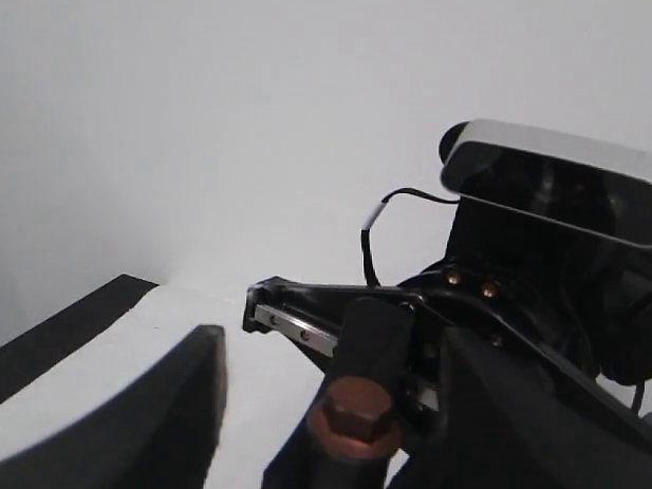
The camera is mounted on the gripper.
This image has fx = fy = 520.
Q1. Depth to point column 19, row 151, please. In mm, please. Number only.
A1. 814

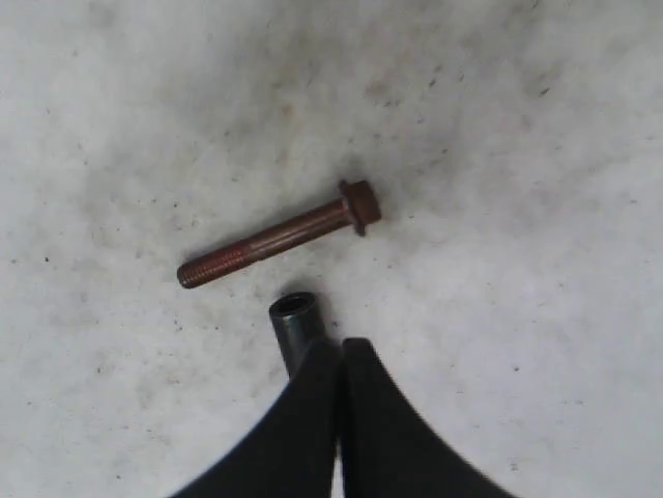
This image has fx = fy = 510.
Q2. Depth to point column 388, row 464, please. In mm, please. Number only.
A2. 67

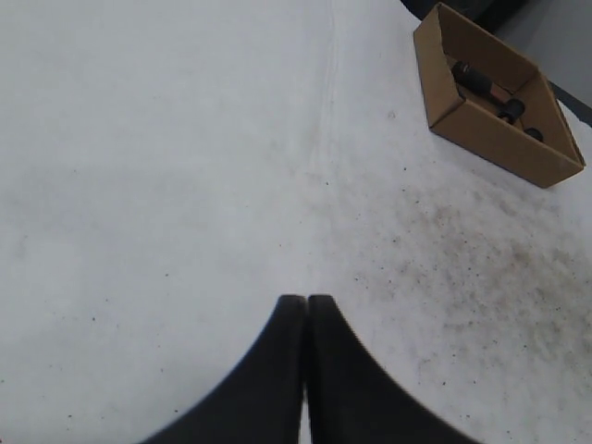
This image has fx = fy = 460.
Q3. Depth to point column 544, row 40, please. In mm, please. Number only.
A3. 1211

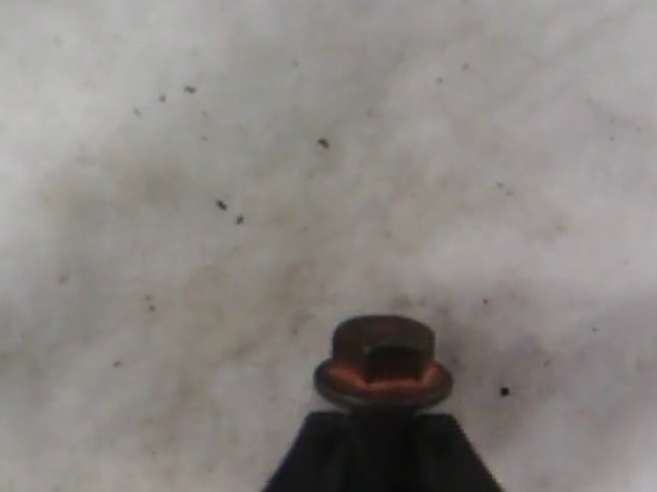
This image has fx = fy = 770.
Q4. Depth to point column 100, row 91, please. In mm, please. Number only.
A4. 115

